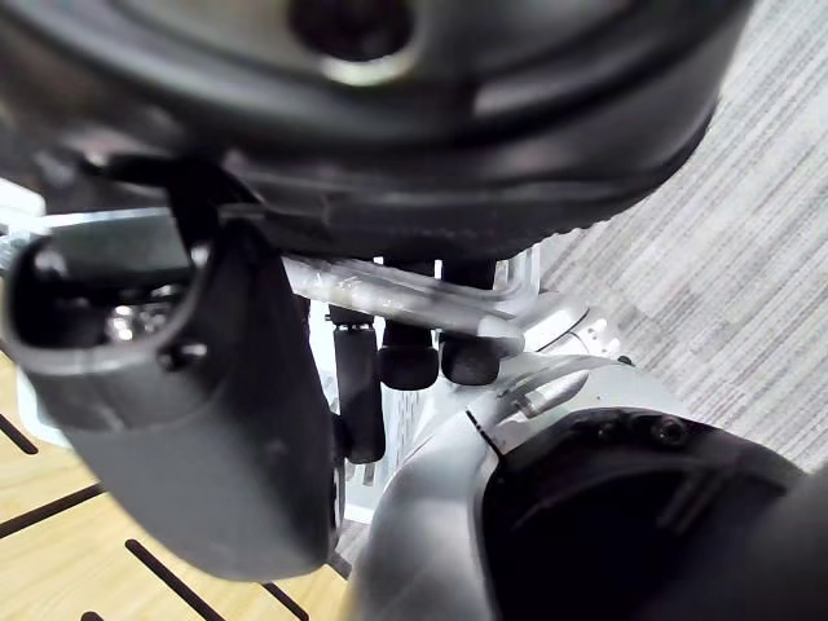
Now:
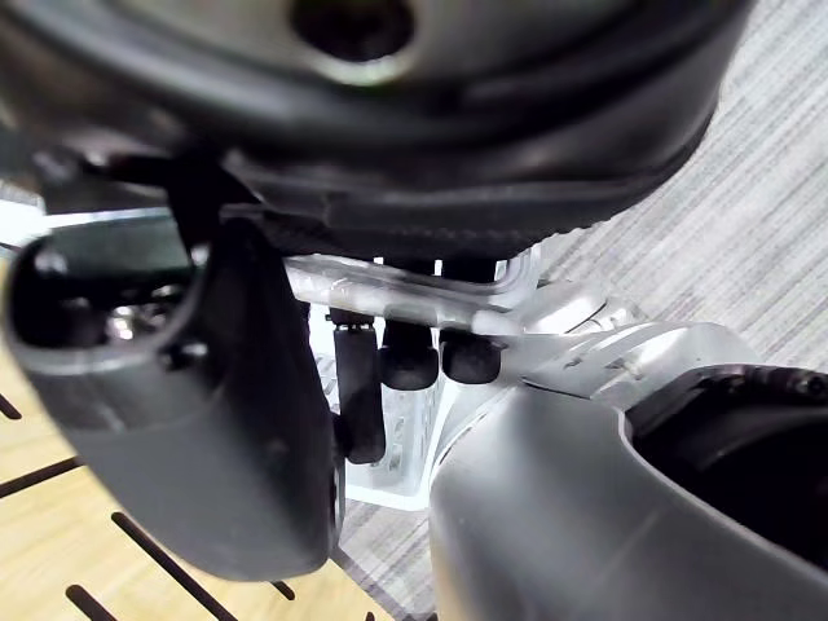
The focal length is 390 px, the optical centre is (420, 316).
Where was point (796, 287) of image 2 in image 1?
[794, 277]
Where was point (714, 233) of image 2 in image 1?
[706, 229]
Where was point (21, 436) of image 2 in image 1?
[35, 469]
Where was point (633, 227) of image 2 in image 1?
[624, 229]
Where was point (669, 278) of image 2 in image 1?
[665, 277]
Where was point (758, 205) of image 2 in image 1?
[747, 198]
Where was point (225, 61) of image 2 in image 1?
on the gripper
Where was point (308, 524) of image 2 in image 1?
on the gripper
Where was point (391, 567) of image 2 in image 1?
hidden
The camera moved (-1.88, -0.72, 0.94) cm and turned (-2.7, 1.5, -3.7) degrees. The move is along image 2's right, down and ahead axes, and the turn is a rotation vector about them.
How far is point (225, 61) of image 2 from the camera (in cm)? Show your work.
In image 1: it moves with the camera, so can't triangulate
Depth by eye ≈ 4.2 cm
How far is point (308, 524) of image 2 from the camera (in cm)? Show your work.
In image 1: it moves with the camera, so can't triangulate
Depth by eye ≈ 7.8 cm
